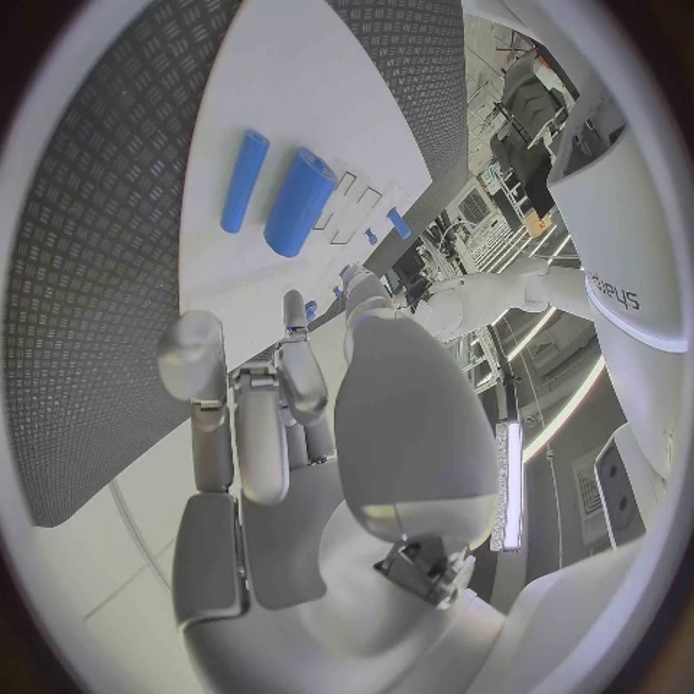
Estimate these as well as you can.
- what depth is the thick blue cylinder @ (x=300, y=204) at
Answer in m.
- 0.111 m from the camera.
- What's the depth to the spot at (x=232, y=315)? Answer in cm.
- That's 19.8 cm.
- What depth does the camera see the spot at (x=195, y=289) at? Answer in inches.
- Maybe 5.1 in.
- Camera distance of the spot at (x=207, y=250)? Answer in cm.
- 11.3 cm.
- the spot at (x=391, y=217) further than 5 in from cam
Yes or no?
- yes
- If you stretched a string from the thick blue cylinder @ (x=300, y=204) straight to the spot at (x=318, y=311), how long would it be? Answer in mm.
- About 375 mm apart.
